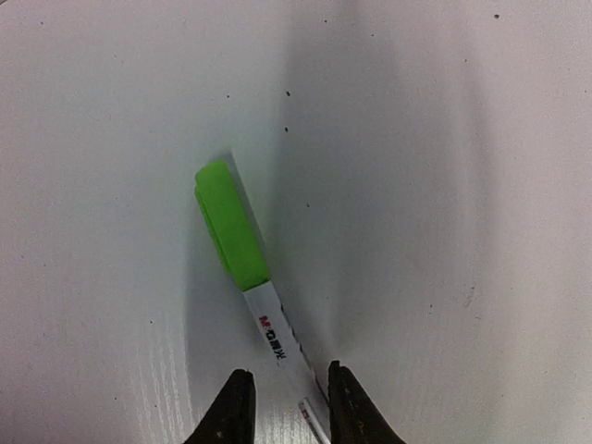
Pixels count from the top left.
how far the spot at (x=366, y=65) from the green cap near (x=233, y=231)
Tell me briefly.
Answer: About 3.0 inches.
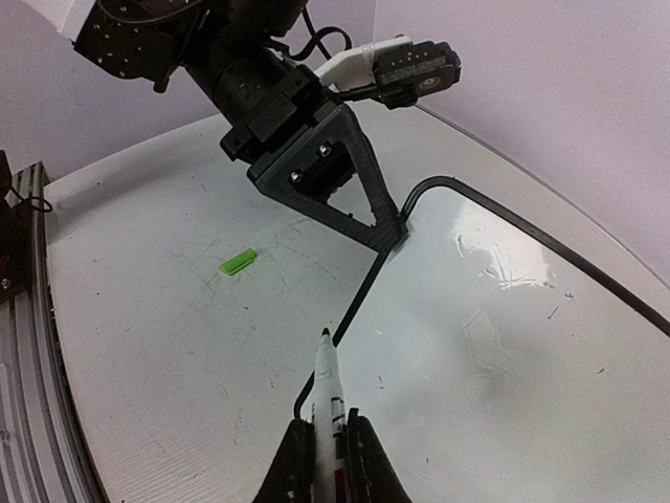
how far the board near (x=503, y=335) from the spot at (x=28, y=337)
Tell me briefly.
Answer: About 17.5 inches.
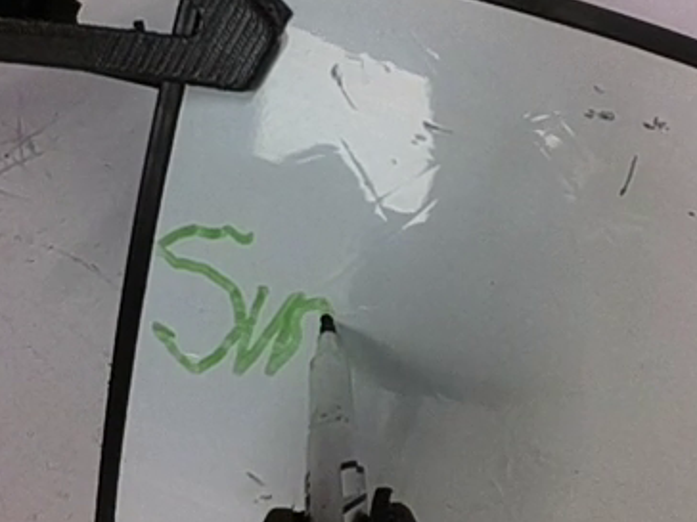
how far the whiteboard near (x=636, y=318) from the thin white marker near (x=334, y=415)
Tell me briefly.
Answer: About 2.5 inches.
